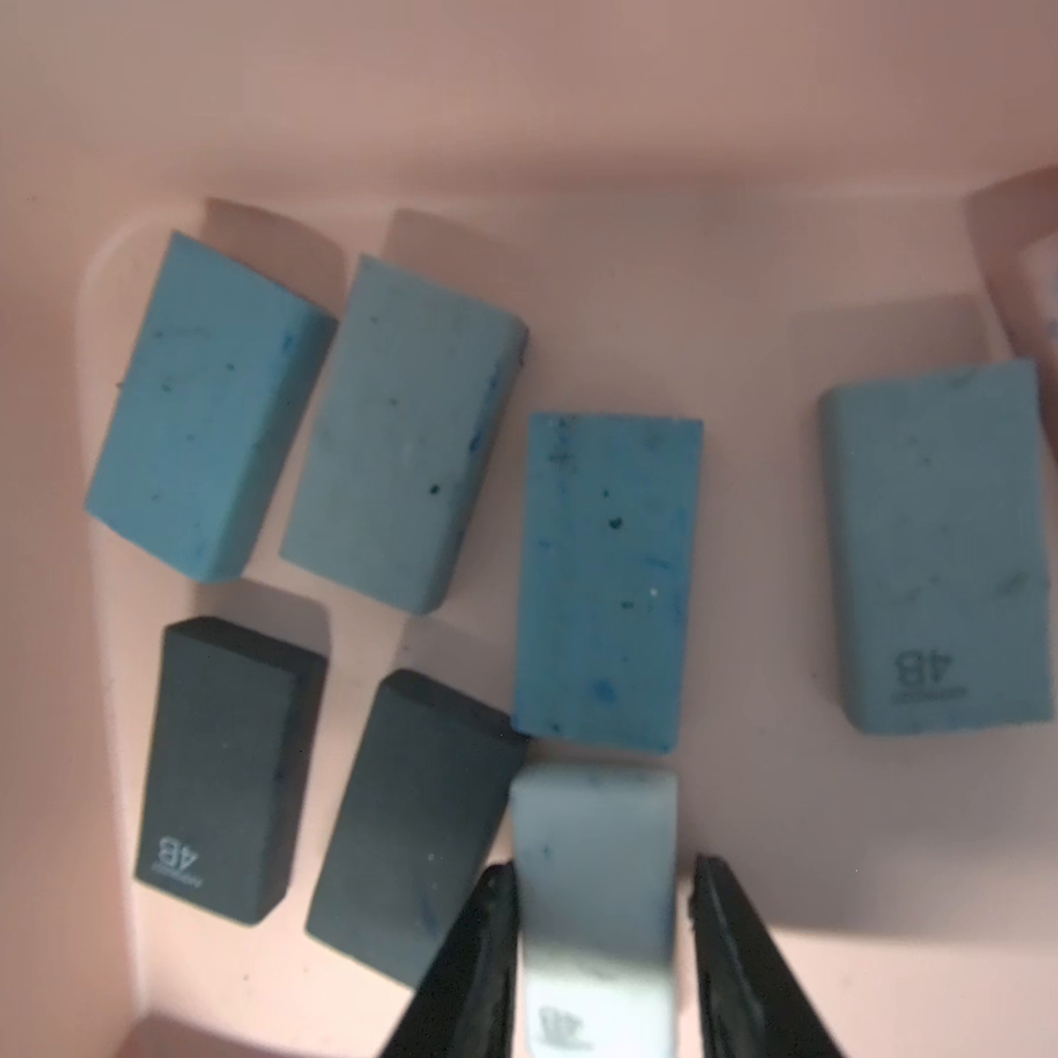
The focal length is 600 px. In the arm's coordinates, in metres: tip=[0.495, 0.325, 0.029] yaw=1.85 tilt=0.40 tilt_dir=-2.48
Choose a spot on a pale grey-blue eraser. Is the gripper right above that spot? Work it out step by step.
Pale grey-blue eraser: pixel (597, 823)
Going straight down, the gripper lands at: (591, 885)
Error right in the image ≈ 0.001 m
Error up in the image ≈ 0.012 m
Image right, in the arm's axes = (cos(yaw), sin(yaw)) = (cos(1.85), sin(1.85)) = (-0.276, 0.961)
Image up, in the arm's axes = (-sin(yaw), cos(yaw)) = (-0.961, -0.276)
Move = error right × image right + error up × image up = 0.001 × (-0.276, 0.961) + 0.012 × (-0.961, -0.276) = (-0.012, -0.002) m
Goal = tip + move = (0.495, 0.325) + (-0.012, -0.002) = (0.483, 0.323) m
Length of the move = √((-0.012)² + (-0.002)²) = 0.012 m
Lined up (within 0.02 m)? 0.012 < 0.02, so yes
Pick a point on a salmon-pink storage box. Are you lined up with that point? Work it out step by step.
Salmon-pink storage box: pixel (926, 870)
Going straight down, the gripper lands at: (591, 885)
Error right in the image ≈ 0.053 m
Error up in the image ≈ 0.001 m
Image right, in the arm's axes = (cos(yaw), sin(yaw)) = (cos(1.85), sin(1.85)) = (-0.276, 0.961)
Image up, in the arm's axes = (-sin(yaw), cos(yaw)) = (-0.961, -0.276)
Move = error right × image right + error up × image up = 0.053 × (-0.276, 0.961) + 0.001 × (-0.961, -0.276) = (-0.016, 0.051) m
Goal = tip + move = (0.495, 0.325) + (-0.016, 0.051) = (0.479, 0.376) m
Length of the move = √((-0.016)² + 0.051²) = 0.053 m
Lined up (within 0.02 m)? 0.053 ≥ 0.02, so no
